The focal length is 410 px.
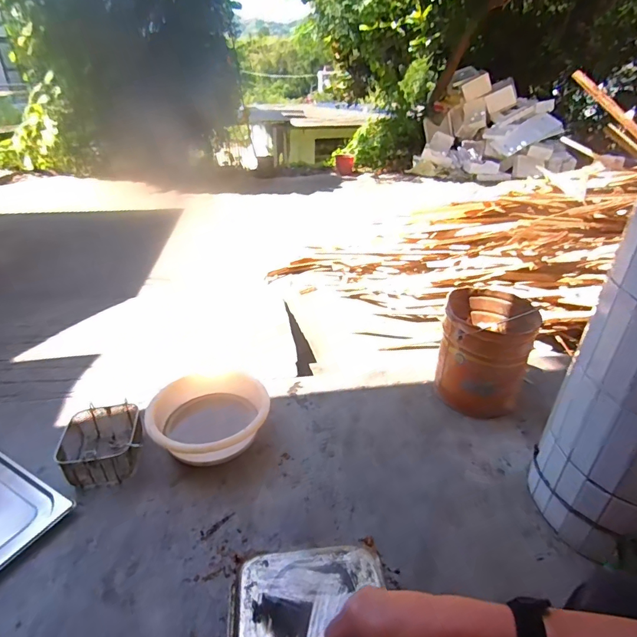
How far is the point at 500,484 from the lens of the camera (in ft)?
3.71

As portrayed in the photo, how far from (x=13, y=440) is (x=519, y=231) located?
261.6cm

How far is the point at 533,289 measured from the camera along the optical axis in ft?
7.51

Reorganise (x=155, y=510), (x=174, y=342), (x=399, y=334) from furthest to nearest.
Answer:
(x=399, y=334), (x=174, y=342), (x=155, y=510)

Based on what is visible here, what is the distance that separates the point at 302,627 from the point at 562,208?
234.0 cm

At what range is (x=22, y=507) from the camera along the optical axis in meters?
1.21

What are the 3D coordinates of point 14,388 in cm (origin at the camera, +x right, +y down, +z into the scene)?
(-134.6, 31.2, 183.4)

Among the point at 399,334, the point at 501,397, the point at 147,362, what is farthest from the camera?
the point at 399,334

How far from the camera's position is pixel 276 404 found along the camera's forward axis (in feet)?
4.93

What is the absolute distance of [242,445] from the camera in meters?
1.19

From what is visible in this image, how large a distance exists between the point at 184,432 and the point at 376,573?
2.465ft

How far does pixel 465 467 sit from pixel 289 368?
78.3cm

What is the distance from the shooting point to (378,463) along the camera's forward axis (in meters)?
1.23

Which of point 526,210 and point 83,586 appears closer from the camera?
point 83,586

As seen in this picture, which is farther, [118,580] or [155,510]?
[155,510]

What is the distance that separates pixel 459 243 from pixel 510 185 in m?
0.46

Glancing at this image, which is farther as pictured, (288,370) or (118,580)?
(288,370)

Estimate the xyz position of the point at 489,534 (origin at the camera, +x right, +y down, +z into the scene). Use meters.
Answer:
(0.425, 0.536, 1.030)

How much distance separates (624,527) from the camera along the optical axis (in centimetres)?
84.9

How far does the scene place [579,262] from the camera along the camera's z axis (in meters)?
2.15

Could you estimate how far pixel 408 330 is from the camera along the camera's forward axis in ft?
8.74

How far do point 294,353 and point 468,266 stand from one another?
1370 mm

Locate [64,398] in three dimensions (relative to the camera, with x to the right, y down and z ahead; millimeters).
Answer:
(-1029, 324, 1679)
